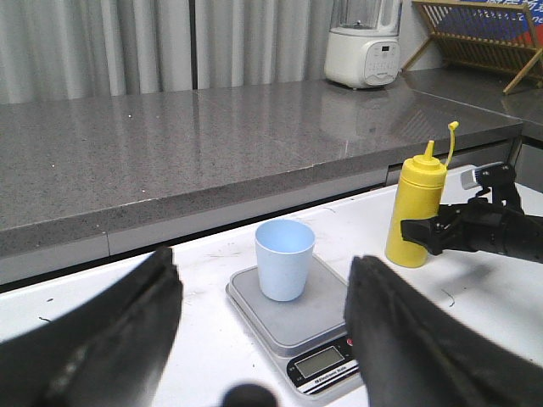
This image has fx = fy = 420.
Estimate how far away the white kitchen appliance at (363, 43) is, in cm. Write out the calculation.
Physical size ≈ 21.7 cm
Endpoints: (328, 42), (398, 45)
Apparent size = √((398 − 328)² + (45 − 42)²) = 70 px
Distance from the camera = focal length × physical size / apparent size = 420 × 21.7 / 70 = 130.2 cm
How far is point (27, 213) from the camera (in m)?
0.582
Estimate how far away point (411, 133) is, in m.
0.975
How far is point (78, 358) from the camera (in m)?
0.064
